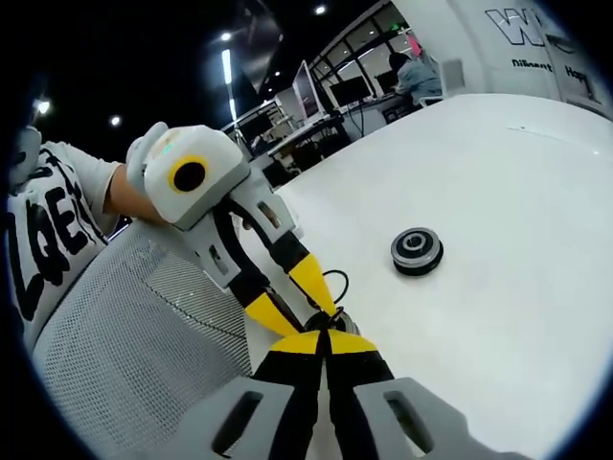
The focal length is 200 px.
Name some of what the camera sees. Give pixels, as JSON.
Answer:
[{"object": "thin black rubber ring", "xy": [337, 284]}]

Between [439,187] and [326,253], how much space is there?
164 millimetres

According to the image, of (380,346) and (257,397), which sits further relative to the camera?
(380,346)

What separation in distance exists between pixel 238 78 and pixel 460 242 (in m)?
4.117

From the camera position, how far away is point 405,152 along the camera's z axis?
347mm

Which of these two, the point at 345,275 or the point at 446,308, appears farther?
the point at 345,275

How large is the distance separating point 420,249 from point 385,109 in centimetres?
196.5

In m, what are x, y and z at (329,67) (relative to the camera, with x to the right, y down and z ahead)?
(0.288, -3.469, 3.107)

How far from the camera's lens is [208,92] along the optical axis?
258.5 centimetres

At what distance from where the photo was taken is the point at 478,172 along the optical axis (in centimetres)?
19.2

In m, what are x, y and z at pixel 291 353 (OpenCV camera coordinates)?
(-0.010, 0.051, 0.078)

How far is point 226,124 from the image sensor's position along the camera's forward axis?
3.937 meters

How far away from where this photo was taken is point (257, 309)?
12.7 centimetres

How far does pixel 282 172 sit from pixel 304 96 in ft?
8.815

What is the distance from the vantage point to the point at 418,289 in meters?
0.135

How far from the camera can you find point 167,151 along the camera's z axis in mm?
95

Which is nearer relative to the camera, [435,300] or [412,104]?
[435,300]

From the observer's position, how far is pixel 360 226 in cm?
23.7
